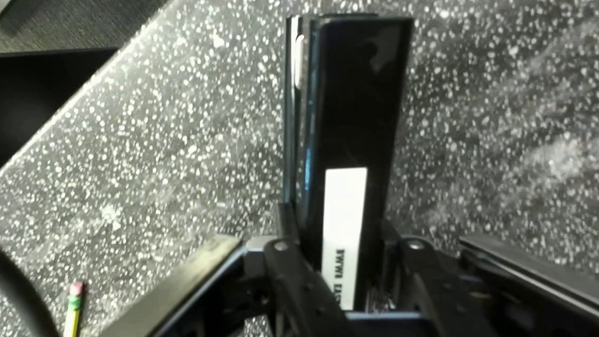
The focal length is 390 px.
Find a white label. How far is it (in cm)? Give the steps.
Position in the image: (347, 221)
Edges: (322, 236), (361, 238)
Span in pixels = √((361 − 322)² + (238 − 236)²) = 39 px
Physical span ≈ 1.3 cm
Distance = focal length × physical span / span in pixels = 390 × 1.3 / 39 = 13.0 cm
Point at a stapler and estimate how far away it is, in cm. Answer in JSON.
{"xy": [354, 137], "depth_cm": 11.9}
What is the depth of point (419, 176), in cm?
22.1
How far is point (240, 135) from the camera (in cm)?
21.5
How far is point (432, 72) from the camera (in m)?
0.201
